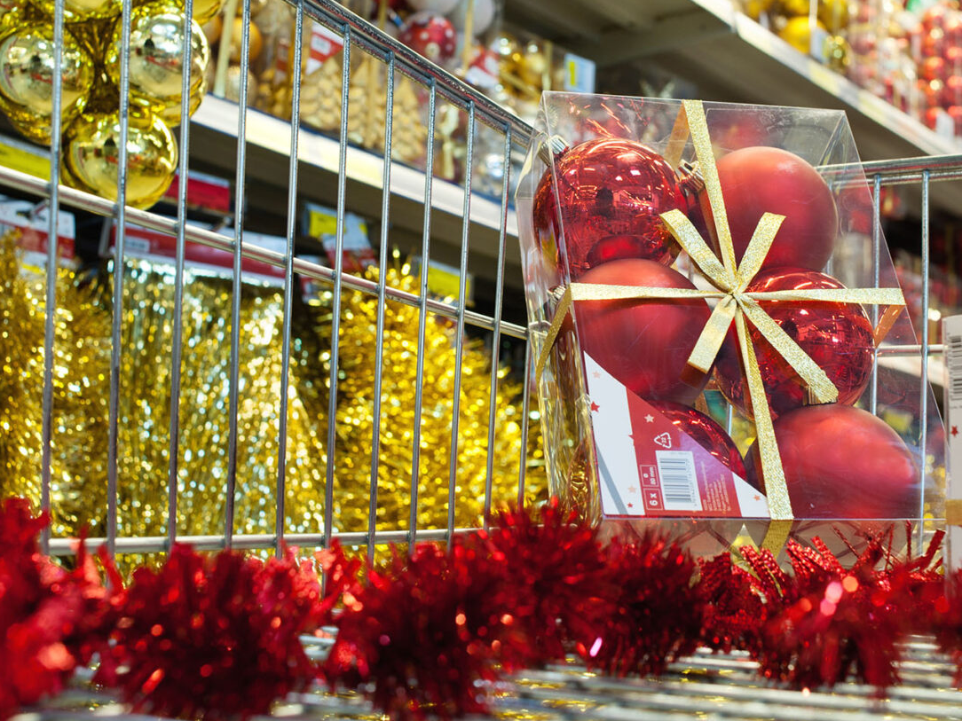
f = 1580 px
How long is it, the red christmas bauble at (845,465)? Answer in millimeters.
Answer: 103
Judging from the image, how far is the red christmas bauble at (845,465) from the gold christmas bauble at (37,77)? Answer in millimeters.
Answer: 565
